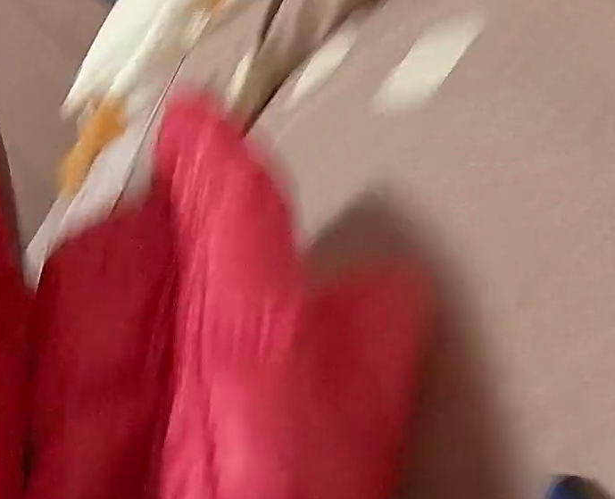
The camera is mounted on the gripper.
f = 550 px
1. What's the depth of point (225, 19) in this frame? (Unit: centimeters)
51.6 cm
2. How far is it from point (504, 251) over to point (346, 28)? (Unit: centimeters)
37.4 cm
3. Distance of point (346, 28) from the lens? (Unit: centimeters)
47.2 cm
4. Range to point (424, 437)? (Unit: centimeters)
13.9 cm
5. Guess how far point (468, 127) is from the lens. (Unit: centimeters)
21.8 cm
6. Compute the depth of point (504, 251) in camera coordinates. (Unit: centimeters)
15.9 cm
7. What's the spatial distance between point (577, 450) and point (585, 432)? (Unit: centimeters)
0.5 cm
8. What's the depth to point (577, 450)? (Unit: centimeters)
10.3 cm
